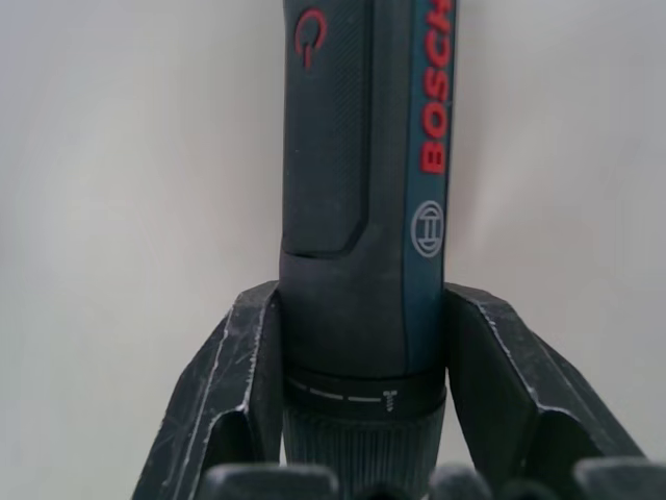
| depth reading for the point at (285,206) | 8.0 centimeters |
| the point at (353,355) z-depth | 7.7 centimeters |
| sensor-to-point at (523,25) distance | 8.8 centimeters |
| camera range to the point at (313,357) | 8.0 centimeters |
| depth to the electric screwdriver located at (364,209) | 7.2 centimeters |
